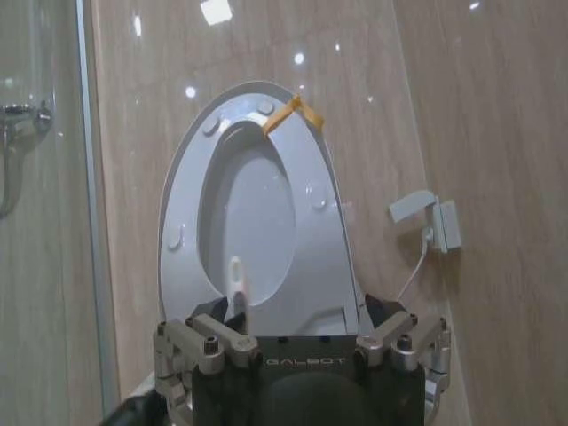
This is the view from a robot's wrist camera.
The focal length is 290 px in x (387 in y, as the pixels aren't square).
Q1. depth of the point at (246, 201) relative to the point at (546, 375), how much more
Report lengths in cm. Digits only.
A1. 19.3

